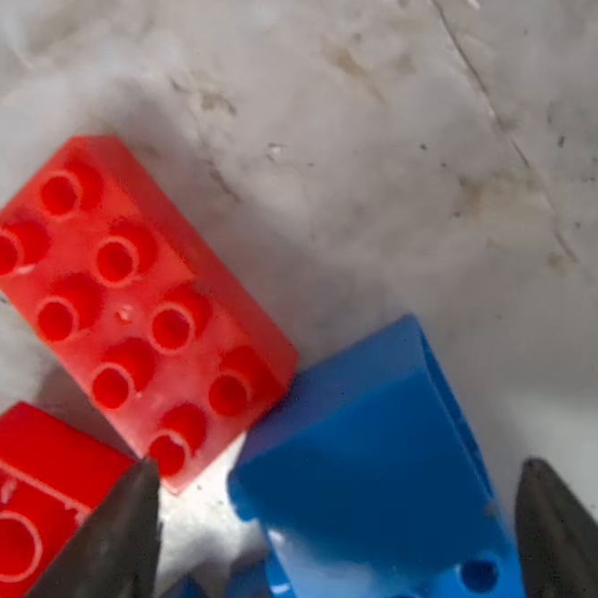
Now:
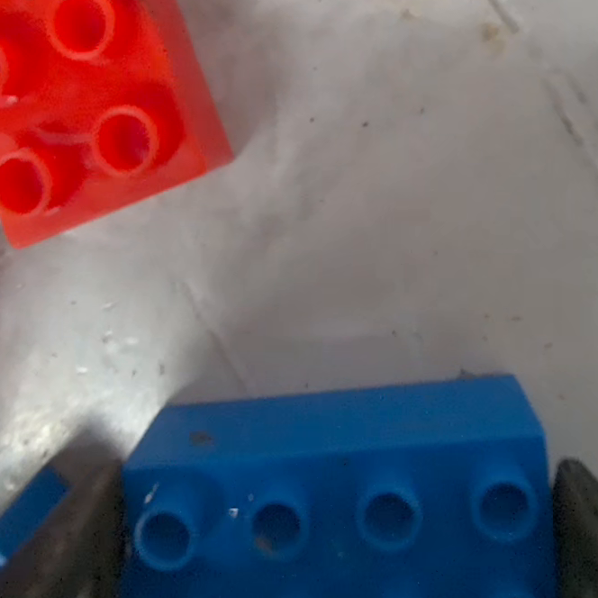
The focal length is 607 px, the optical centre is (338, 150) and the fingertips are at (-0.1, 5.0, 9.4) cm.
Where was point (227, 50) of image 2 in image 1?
[350, 261]
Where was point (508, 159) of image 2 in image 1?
[566, 359]
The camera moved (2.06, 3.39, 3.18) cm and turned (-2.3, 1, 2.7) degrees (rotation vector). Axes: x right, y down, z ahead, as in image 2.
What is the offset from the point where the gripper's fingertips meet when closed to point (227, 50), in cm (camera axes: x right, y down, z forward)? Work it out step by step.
In image 1: (350, 261)
Lens distortion: small
Corrected for the turn = (350, 261) rotated by (2.3, -1, -2.7) degrees = (344, 236)
Shift in y = 236 - 50 = 186 px
Pixels from centre = 236 - 150 = 86 px
Depth = (focal length * move down - pixels from centre * move ahead) / shift = (607 * 3.39 - 86 * 3.18) / 186 = (2057.73 - 273.48) / 186 = 1784.25 / 186 = 9.6 cm
Right of the camera = (x - centre x) * depth / focal length = (227 - 338) * 9.6 / 607 = -1.8 cm
Down from the camera = (y - centre y) * depth / focal length = (50 - 150) * 9.6 / 607 = -1.6 cm
Offset = (right, down, depth) - fingertips = (-1.8, -1.6, 9.6) - (-0.1, 5.0, 9.4) = (-1.7, -6.6, 0.2) cm
Between the fingers? no
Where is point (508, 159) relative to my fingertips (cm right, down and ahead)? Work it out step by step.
In image 1: (566, 359)
Lens distortion: small, but non-square pixels can throw off triangulation
Depth by eye: about 10.4 cm
Right of the camera = (x - centre x) * depth / focal length = (508 - 338) * 10.4 / 607 = 2.9 cm
Down from the camera = (y - centre y) * depth / focal length = (159 - 150) * 10.4 / 607 = 0.2 cm
Offset = (right, down, depth) - fingertips = (2.9, 0.2, 10.4) - (-0.1, 5.0, 9.4) = (3.0, -4.8, 1.0) cm
Between the fingers? no
